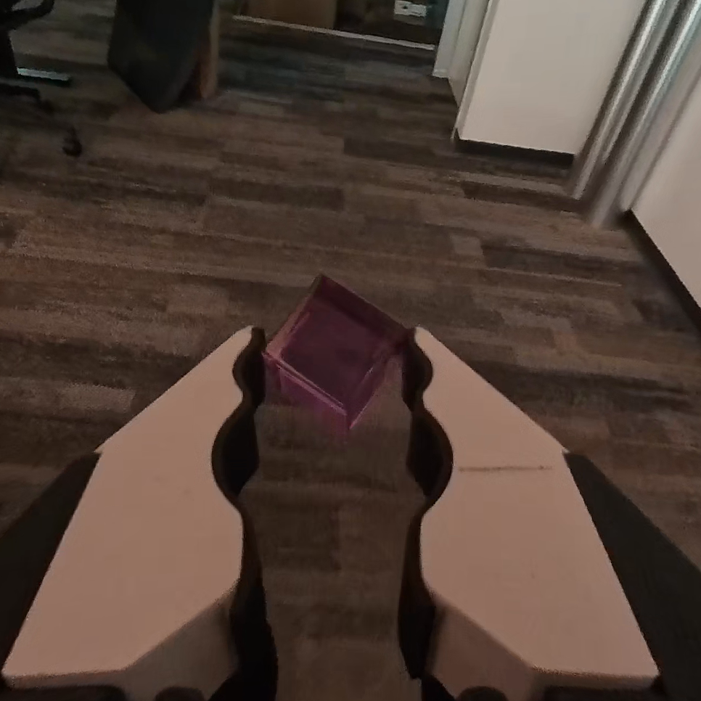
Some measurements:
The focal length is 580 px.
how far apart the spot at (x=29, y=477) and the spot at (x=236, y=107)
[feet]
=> I get 7.1 feet.
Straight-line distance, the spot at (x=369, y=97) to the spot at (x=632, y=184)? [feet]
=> Approximately 4.9 feet.
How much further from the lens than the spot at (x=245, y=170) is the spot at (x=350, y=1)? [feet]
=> Roughly 6.0 feet farther from the camera.
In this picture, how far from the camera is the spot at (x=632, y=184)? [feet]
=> It's 7.6 feet away.
